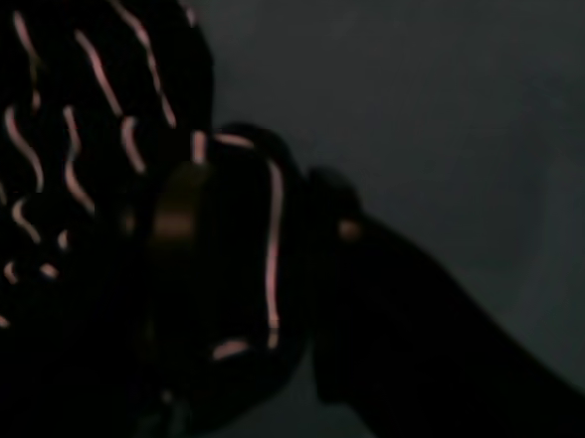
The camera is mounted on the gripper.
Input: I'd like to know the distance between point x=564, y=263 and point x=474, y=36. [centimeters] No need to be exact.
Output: 9 centimeters
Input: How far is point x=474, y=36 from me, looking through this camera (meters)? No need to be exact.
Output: 0.22 meters
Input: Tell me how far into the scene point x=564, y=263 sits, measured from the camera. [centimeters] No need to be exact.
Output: 19 centimeters
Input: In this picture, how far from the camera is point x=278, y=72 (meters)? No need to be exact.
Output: 0.23 meters
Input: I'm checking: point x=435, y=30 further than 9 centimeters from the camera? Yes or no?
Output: yes
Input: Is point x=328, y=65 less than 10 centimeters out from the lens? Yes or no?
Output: no
